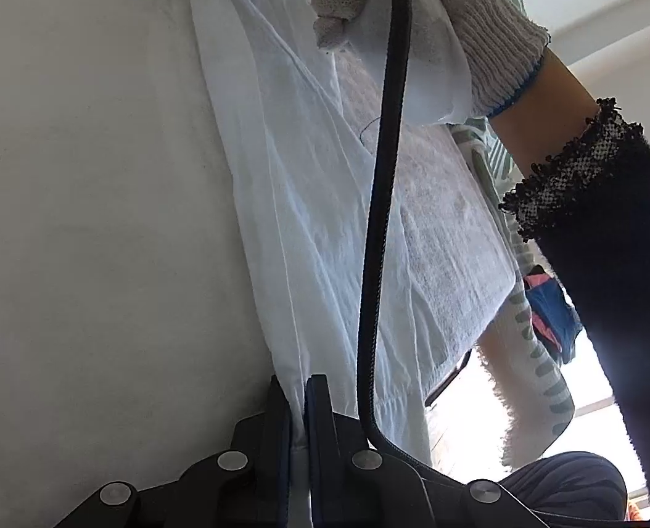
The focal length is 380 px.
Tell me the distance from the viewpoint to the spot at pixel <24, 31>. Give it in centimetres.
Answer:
The spot at pixel <24, 31> sits about 8.5 centimetres away.
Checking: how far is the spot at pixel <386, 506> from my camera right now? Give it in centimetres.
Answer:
Depth: 6.0 centimetres.
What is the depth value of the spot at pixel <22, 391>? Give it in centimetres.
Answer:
Estimated at 5.8 centimetres.
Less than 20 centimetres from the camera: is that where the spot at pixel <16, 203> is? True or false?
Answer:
True
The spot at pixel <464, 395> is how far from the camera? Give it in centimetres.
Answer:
Depth: 113.1 centimetres.
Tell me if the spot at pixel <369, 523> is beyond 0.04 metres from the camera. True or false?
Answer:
True
